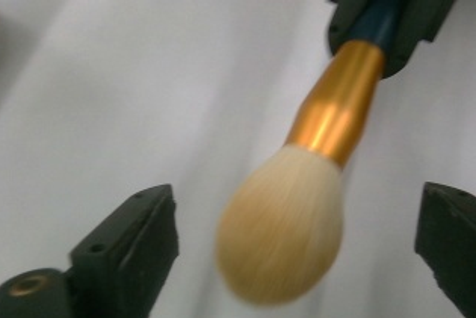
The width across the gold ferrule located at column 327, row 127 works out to 2 centimeters.
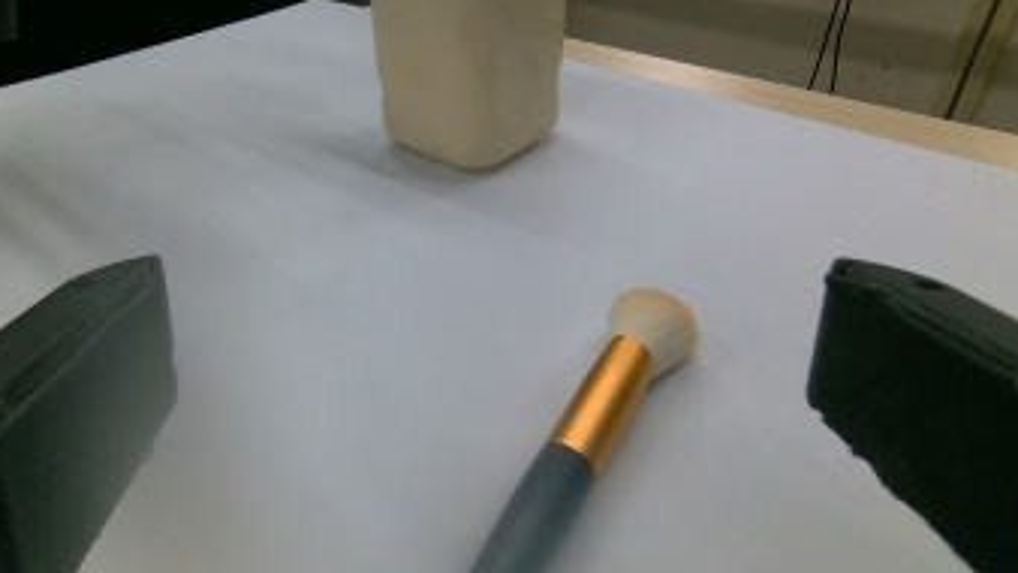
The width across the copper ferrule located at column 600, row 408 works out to 2 centimeters.
